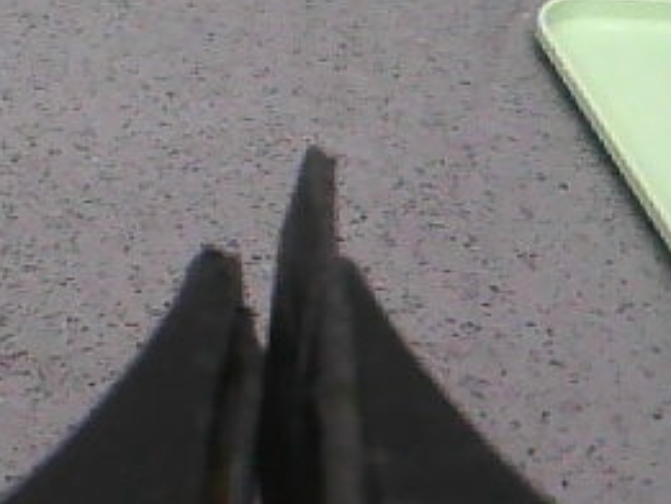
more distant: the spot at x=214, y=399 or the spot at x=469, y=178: spot at x=469, y=178
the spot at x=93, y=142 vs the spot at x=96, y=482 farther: spot at x=93, y=142
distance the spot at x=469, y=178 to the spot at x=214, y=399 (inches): 14.9
